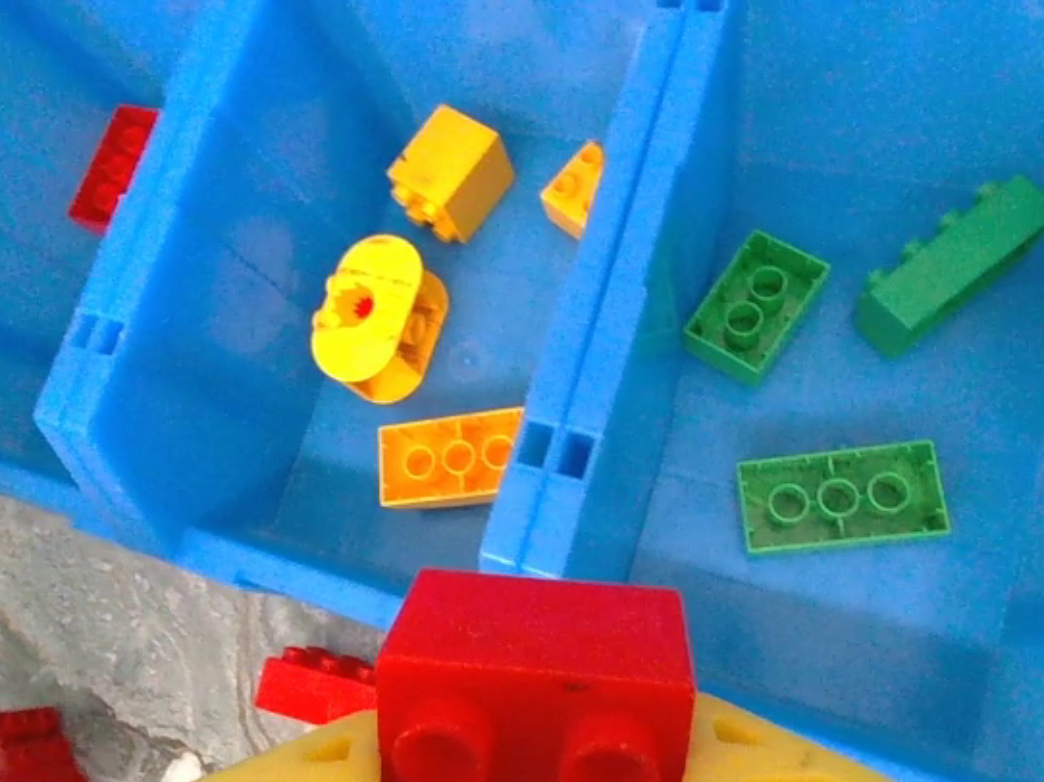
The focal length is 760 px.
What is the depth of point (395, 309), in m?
0.298
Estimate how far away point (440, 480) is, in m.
0.290
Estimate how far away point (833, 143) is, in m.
0.284
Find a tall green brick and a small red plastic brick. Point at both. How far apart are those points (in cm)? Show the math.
Tall green brick: pixel (904, 303), depth ≈ 25.3 cm
Small red plastic brick: pixel (120, 149), depth ≈ 37.0 cm
Difference in the image plane ≈ 34.3 cm
Depth difference = 37.0 − 25.3 = 11.7 cm
Straight-line distance = √(difference in the image plane² + depth difference²) = √(34.3² + 11.7²) = 36.2 cm
